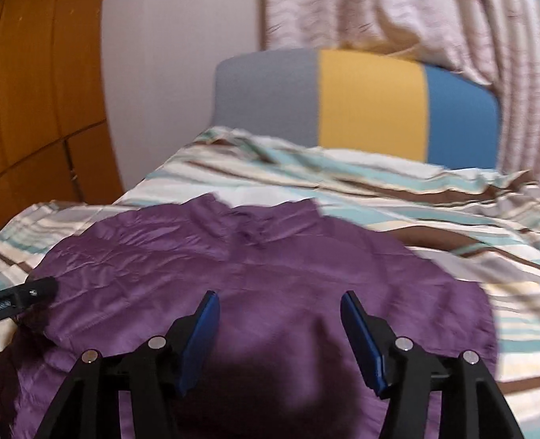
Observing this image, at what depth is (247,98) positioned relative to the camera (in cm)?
78.8

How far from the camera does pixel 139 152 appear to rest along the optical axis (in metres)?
1.362

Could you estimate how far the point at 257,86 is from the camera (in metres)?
0.770

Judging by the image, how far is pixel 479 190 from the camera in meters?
0.619

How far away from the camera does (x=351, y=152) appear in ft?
2.447

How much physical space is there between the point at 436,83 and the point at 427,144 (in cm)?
24.8

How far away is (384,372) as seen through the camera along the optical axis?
0.197ft

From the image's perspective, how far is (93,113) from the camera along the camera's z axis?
1128 mm

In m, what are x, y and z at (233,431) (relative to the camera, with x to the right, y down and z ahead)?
(-0.024, 0.127, 0.105)

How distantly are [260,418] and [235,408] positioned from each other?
0.054 ft

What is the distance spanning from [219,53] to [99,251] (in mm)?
1105

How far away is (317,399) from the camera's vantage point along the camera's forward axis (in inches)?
4.89

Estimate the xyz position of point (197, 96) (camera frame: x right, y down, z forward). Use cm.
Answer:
(-37.6, -63.6, 111.7)

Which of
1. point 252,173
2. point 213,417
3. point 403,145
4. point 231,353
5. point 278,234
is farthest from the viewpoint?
point 403,145

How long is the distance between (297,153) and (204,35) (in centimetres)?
84.0

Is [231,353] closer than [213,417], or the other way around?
[213,417]

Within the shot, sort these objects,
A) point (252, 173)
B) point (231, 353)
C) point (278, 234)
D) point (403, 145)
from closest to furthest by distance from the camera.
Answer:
point (231, 353)
point (278, 234)
point (252, 173)
point (403, 145)

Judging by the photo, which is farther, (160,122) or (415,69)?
(160,122)

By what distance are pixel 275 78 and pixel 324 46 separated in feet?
1.025

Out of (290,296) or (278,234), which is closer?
(290,296)

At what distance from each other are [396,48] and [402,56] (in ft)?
0.128

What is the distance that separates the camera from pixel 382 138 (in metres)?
0.733

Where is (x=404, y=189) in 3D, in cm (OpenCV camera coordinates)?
(42.2, -10.0, 68.7)
